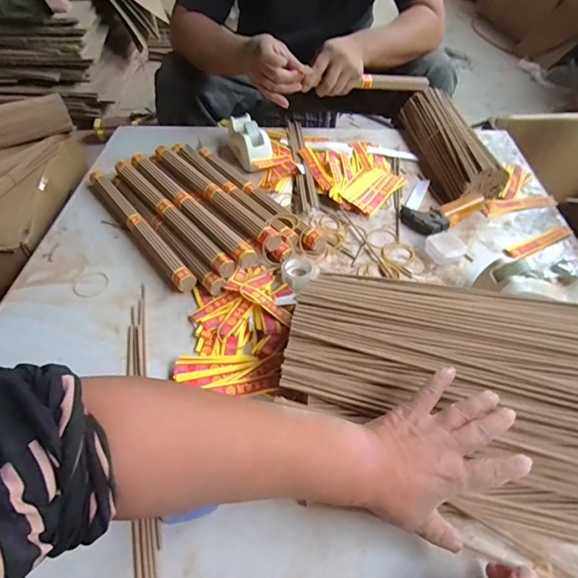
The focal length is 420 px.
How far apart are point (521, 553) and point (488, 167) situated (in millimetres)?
513

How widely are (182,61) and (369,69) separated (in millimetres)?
393

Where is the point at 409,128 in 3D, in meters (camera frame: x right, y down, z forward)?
(0.234, -0.310, 0.810)

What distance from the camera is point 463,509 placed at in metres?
0.369

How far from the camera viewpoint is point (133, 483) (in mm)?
217

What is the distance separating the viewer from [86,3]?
151.0 centimetres

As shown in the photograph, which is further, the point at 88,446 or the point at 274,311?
the point at 274,311

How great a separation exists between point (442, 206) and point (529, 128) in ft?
1.556

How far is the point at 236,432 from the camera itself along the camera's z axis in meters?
0.247

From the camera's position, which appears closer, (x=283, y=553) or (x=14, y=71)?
(x=283, y=553)

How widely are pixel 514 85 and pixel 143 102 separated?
1.692 m

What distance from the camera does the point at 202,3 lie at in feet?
2.895

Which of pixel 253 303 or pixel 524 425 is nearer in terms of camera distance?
pixel 524 425

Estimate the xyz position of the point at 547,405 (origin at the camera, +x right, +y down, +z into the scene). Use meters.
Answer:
(0.242, 0.109, 0.392)

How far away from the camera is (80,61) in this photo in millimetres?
1501

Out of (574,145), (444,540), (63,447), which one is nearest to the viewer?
(63,447)

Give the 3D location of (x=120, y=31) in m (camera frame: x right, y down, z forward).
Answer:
(-0.697, -1.063, 1.732)

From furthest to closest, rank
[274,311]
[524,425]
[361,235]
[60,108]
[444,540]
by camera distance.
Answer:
[60,108], [361,235], [274,311], [524,425], [444,540]

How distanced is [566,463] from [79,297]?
564mm

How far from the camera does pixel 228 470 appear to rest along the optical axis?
242 millimetres

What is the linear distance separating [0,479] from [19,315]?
1.356 ft

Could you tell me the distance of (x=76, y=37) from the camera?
146.1cm

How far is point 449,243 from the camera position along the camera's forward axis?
0.590 m
